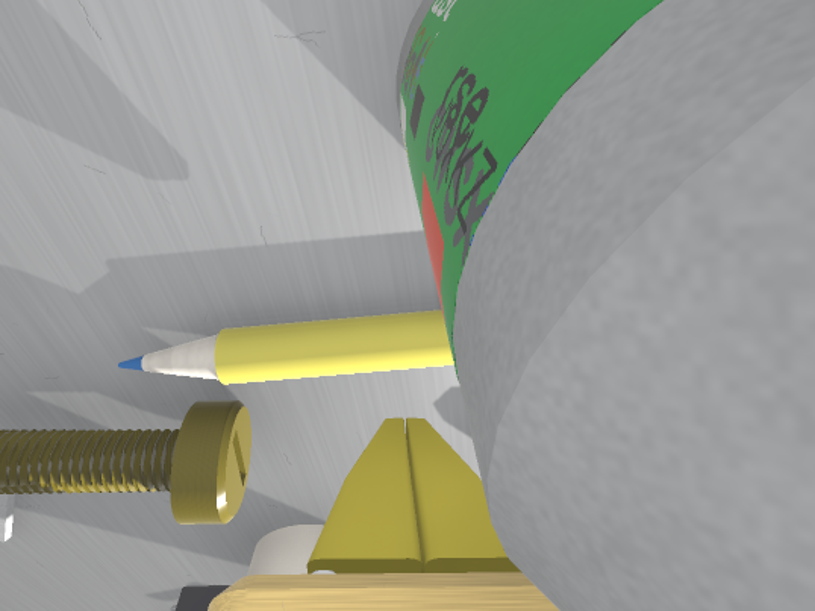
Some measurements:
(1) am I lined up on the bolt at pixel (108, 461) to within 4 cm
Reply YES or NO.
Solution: NO
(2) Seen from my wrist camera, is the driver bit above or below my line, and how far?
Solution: That's 9 cm down, gripper frame.
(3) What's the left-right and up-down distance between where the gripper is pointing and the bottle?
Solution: 0 cm to the right and 10 cm up should do it.
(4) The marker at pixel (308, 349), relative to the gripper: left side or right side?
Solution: Should be left.
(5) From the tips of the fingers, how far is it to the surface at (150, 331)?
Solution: 9 cm.
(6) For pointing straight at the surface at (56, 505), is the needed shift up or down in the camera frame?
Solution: Go down to aim at the surface at (56, 505).
